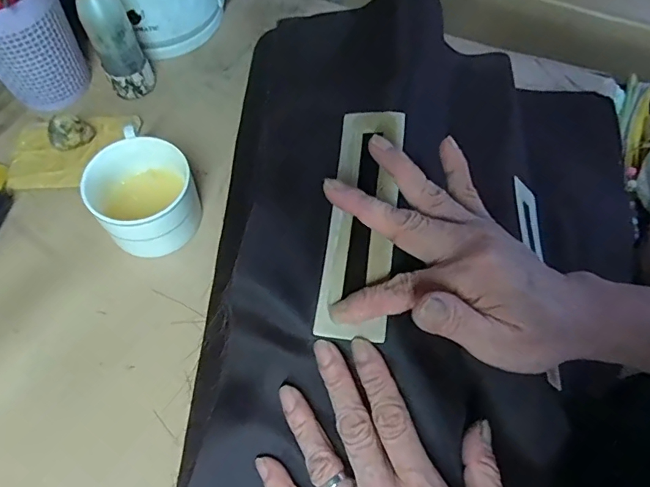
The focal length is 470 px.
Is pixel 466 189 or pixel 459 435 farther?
pixel 466 189

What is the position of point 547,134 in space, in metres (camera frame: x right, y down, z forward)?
(0.207, -0.102, 0.453)

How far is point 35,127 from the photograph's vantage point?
18.02 inches

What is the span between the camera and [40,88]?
1.493ft

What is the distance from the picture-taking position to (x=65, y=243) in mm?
407

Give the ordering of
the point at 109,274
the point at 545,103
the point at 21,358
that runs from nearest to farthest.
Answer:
the point at 21,358, the point at 109,274, the point at 545,103

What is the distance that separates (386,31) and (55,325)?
1.201 feet

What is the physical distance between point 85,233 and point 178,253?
0.295 feet

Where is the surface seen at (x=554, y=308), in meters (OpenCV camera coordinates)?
(0.119, 0.034, 0.251)

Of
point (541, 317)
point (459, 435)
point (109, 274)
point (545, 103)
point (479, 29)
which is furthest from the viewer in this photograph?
point (479, 29)

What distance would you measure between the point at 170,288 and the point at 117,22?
0.259m

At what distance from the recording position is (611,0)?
0.627m

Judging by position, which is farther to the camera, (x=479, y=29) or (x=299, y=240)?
(x=479, y=29)

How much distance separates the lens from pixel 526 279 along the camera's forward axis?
0.253 metres

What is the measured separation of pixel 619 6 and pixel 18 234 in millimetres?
747

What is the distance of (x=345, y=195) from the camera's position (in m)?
0.268

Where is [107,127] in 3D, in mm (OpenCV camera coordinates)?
(-220, -117, 459)

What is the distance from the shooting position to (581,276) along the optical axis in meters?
0.292

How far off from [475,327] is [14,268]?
377 mm

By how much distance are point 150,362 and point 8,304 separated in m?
0.133

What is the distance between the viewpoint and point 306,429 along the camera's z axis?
0.857 ft

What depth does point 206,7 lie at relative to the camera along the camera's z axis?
51.4cm

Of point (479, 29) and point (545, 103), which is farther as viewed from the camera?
point (479, 29)
